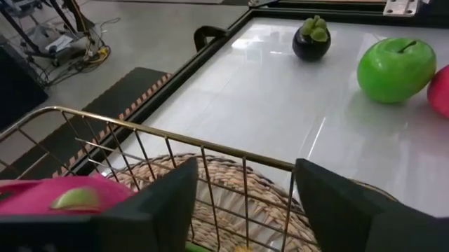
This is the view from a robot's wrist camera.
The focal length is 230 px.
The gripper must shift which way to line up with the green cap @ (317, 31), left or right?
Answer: right
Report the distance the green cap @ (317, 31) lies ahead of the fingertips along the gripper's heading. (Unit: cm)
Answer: 29.3
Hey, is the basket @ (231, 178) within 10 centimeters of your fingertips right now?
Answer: No.
